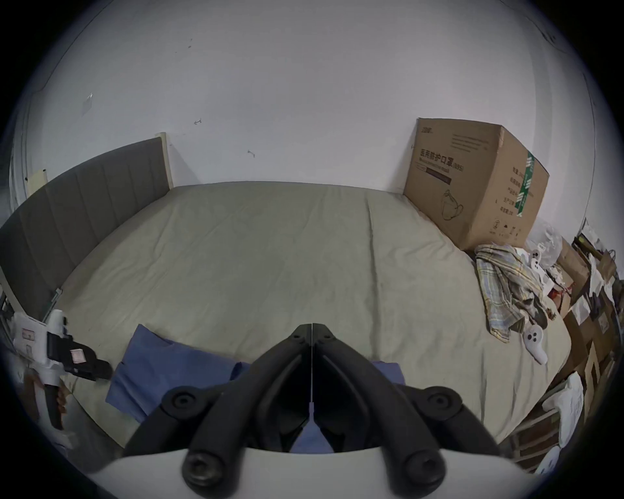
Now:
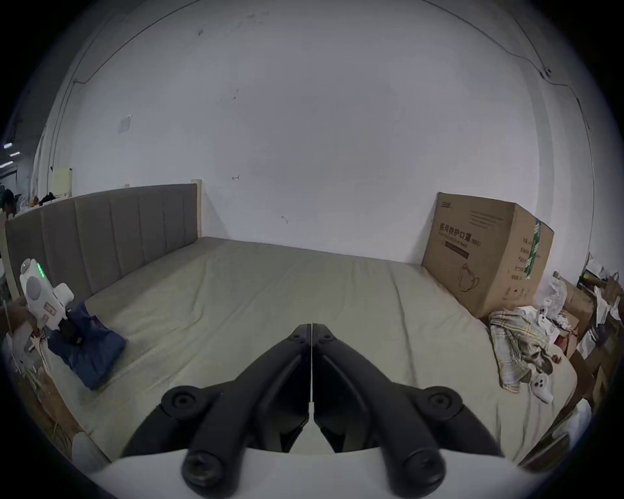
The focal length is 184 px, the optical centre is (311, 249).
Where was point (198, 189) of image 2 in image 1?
[163, 142]
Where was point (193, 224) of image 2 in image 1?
[162, 177]
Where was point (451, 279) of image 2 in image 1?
[433, 207]
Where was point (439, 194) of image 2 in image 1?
[419, 120]
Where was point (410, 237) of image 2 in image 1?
[388, 164]
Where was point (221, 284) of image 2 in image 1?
[184, 224]
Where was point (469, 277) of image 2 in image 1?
[451, 204]
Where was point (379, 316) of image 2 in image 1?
[343, 238]
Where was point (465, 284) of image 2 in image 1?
[448, 212]
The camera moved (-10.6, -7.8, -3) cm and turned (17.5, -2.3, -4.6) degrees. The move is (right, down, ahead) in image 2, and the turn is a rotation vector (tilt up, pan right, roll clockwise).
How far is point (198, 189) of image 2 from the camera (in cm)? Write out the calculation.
Same point in image 1: (163, 142)
Lens distortion: too large to triangulate
Estimated depth ≈ 100.1 cm
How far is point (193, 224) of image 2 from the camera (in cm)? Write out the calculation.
Same point in image 1: (162, 177)
Lens distortion: too large to triangulate
Estimated depth ≈ 99.8 cm
